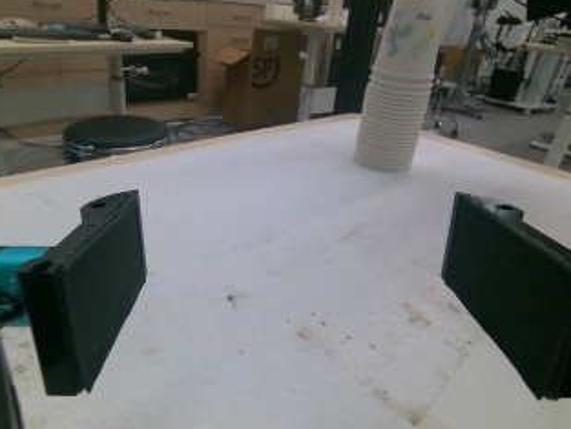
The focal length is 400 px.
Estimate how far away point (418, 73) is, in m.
0.427
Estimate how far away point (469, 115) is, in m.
3.592
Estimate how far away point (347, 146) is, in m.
0.557
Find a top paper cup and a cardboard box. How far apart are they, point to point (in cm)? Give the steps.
Top paper cup: at (407, 50), depth ~ 41.9 cm
Cardboard box: at (265, 68), depth ~ 256.7 cm
Gap across the image ~ 75.5 cm
Depth gap = 256.7 - 41.9 = 214.8 cm
Distance = sqrt(gap across the image**2 + depth gap**2) = sqrt(75.5**2 + 214.8**2) = 227.7 cm
